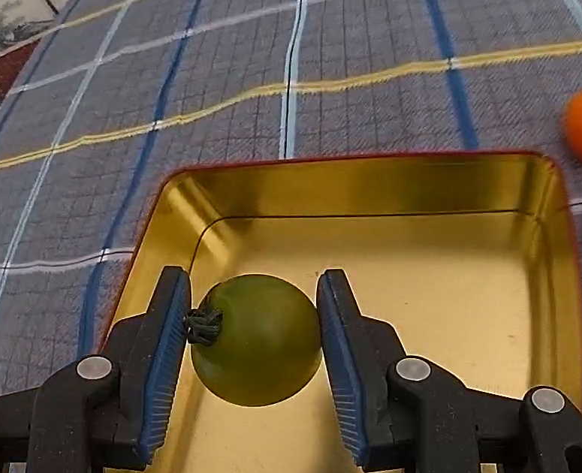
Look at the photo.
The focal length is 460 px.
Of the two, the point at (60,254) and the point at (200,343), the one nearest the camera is the point at (200,343).
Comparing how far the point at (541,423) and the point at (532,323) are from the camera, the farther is the point at (532,323).
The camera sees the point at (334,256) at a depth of 221 mm.
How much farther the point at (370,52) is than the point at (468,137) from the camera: 53 mm.
